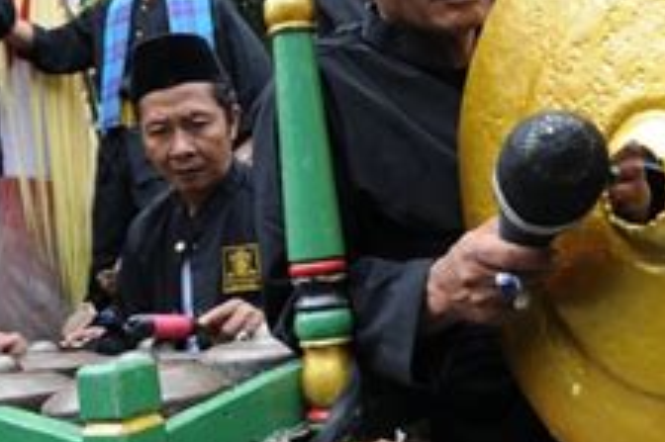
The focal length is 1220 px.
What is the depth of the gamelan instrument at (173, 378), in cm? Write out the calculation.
Edge pixels: (47, 398), (231, 384)
Physical size ~ 22.9 cm
Size in the image = sqrt((231 - 47)**2 + (398 - 384)**2) = 185 px
Depth = focal length * physical size / size in the image = 1220 * 22.9 / 185 = 151.0 cm
